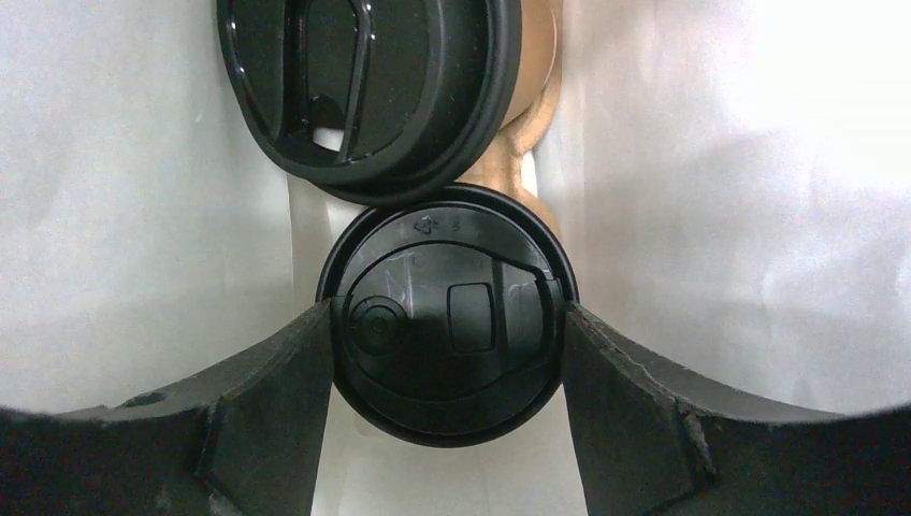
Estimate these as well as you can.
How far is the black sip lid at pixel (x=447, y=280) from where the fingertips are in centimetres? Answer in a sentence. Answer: Distance from the claw tips to the black sip lid at pixel (x=447, y=280) is estimated at 1.4 cm.
